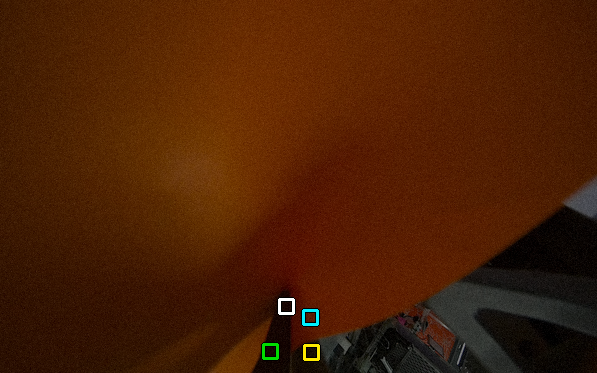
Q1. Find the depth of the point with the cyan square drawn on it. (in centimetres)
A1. Maybe 7.8 centimeters.

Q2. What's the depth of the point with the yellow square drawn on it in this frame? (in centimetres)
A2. Roughly 6.2 centimeters.

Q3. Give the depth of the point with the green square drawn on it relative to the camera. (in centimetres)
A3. It's roughly 6.4 centimeters from the lens.

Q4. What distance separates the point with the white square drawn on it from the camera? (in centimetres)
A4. That's 8.1 centimeters.

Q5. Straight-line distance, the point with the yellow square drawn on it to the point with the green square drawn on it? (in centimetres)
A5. Close to 1.2 centimeters.

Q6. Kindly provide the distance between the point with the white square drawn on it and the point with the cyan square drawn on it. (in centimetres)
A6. Looks like 1.0 centimeters.

